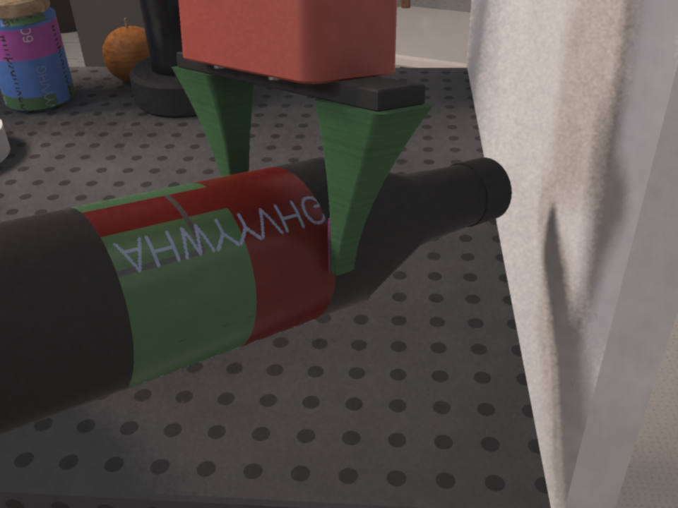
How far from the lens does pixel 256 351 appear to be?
0.410 meters

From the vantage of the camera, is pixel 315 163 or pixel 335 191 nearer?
pixel 335 191

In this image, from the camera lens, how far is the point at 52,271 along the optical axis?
192mm

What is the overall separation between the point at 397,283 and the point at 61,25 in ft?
11.524

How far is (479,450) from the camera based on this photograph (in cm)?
34.7

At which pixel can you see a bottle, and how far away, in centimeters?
(200, 273), 21.5 centimeters

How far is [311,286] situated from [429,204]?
2.96 inches

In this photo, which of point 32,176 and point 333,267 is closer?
point 333,267

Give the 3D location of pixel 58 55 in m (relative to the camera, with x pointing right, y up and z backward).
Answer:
(-0.271, 0.193, -0.687)

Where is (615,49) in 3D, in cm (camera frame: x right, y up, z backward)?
(9.4, 7.0, -24.0)

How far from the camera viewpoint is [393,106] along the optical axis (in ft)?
0.659

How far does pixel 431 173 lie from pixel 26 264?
0.173 metres

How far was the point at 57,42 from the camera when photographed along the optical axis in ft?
2.239

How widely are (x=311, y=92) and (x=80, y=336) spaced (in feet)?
0.324

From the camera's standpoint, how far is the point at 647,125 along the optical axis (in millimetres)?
207

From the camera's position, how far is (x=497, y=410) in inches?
14.50

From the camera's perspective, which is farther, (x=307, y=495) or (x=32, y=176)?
(x=32, y=176)

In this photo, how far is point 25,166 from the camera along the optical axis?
60.8 centimetres
